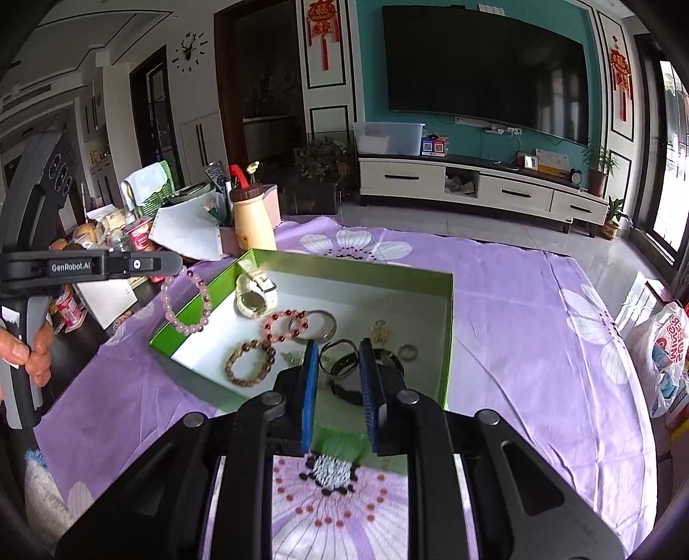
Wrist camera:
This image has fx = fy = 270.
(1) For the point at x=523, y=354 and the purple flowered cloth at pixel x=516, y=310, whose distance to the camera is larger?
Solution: purple flowered cloth at pixel x=516, y=310
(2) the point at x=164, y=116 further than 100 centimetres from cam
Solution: Yes
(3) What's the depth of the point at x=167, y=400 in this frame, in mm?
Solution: 236
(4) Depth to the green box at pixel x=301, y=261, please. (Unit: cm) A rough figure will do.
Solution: 35
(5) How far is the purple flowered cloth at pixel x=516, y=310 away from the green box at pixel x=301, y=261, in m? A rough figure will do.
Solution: 0.31
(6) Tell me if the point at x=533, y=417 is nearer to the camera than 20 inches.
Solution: Yes
